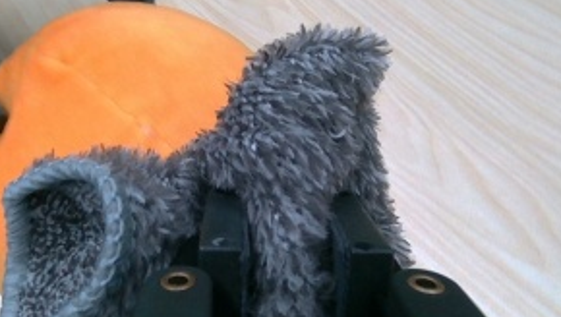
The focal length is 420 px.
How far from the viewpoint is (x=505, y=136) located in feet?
0.79

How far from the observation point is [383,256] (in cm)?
7.2

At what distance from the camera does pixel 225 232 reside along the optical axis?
75mm

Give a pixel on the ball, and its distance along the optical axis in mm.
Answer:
[95, 68], 136 mm

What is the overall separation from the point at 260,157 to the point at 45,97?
0.09m

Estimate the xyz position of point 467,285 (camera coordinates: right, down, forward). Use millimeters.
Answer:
(80, 55, 188)

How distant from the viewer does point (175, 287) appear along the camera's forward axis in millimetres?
65

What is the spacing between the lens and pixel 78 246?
0.289ft

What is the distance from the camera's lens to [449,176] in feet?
0.73

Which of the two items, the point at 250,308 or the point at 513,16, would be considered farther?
the point at 513,16

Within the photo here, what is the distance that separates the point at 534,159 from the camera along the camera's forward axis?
0.23m

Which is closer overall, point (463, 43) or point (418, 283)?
point (418, 283)

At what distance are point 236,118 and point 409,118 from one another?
0.566 feet

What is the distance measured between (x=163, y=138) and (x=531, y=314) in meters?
0.17

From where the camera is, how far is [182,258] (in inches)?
3.14

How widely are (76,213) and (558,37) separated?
0.31m

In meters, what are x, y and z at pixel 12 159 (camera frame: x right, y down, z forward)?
(-0.090, 0.000, 0.132)

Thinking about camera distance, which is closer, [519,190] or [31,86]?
[31,86]
